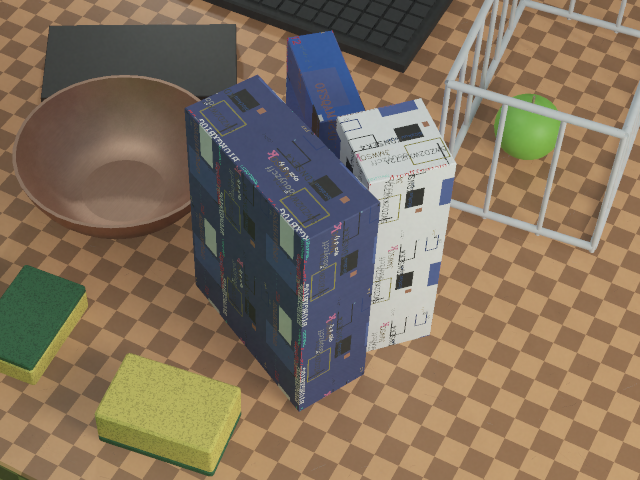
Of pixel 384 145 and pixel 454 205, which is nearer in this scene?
pixel 384 145

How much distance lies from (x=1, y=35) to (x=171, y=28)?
0.554ft

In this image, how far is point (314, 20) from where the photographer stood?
4.397 ft

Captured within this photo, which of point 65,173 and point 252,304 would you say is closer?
point 252,304

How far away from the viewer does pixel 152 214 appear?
1194 millimetres

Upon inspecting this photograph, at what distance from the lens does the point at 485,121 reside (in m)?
1.284

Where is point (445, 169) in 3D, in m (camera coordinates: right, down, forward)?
(0.088, -0.049, 0.968)

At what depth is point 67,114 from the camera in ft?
4.007

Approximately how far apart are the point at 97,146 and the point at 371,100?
25.8cm

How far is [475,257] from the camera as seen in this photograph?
118.0 centimetres

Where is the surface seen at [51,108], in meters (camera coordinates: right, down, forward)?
(-0.234, -0.115, 1.208)

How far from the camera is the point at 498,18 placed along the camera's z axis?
1376 mm

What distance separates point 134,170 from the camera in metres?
1.226

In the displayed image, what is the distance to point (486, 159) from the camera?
49.33 inches

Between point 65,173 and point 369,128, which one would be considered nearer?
point 369,128

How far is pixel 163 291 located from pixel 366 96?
291 mm

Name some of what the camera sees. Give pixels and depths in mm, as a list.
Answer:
- sponge [37, 321]: 1090 mm

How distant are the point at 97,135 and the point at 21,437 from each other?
0.305 metres
